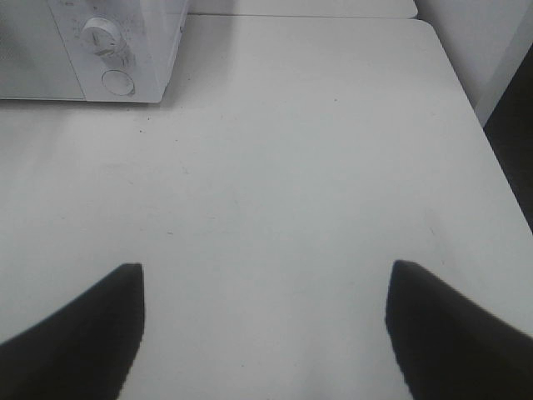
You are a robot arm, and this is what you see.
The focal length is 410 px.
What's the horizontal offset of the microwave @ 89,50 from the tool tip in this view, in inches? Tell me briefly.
My estimate is 7.0 inches left.
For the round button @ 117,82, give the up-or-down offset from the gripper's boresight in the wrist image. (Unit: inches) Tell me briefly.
Move 0.3 inches up.
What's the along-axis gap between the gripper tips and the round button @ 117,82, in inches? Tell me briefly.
Roughly 15.9 inches.
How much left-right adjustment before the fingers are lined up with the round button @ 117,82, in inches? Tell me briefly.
Probably 6.5 inches left.
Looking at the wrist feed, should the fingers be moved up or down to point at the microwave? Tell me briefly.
That's a move up.
